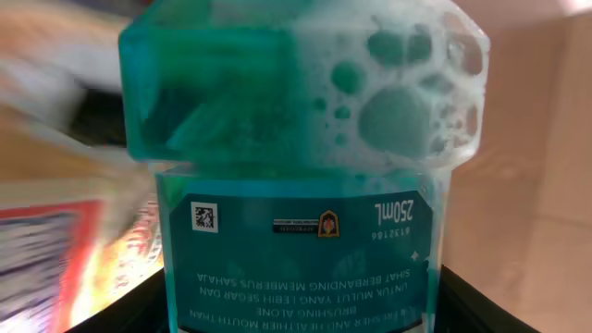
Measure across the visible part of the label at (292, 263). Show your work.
Real size: about 5.6 cm
Edges: (173, 265), (427, 261)
Size in pixels = sqrt((427 - 173)^2 + (265 - 261)^2) = 254 px
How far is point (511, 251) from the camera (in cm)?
52.0
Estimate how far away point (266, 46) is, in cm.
6.1
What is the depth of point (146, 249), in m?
0.144
